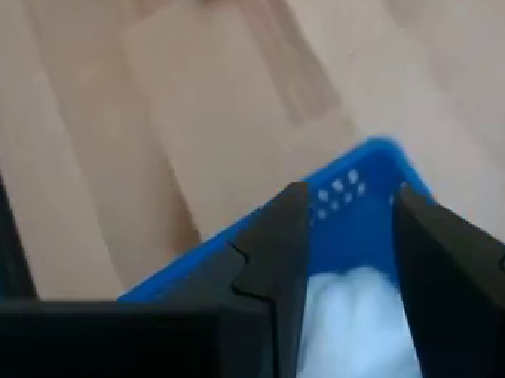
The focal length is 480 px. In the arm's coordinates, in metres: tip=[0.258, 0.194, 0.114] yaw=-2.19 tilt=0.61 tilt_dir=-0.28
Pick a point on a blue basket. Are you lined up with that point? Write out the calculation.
Blue basket: pixel (345, 184)
Spot straight below the gripper: (392, 213)
Gap right in the picture ≈ -0.015 m
Gap up in the picture ≈ 0.010 m
Picture right, in the arm's axes = (cos(yaw), sin(yaw)) = (cos(-2.19), sin(-2.19)) = (-0.580, -0.814)
Picture up, in the arm's axes = (-sin(yaw), cos(yaw)) = (0.814, -0.580)
Move = gap right × picture right + gap up × picture up = -0.015 × (-0.580, -0.814) + 0.010 × (0.814, -0.580) = (0.017, 0.006) m
New position = tip + move = (0.258, 0.194) + (0.017, 0.006) = (0.275, 0.200) m
Length of the move = √(0.017² + 0.006²) = 0.018 m
Lined up (within 0.02 m)? 0.018 < 0.02, so yes
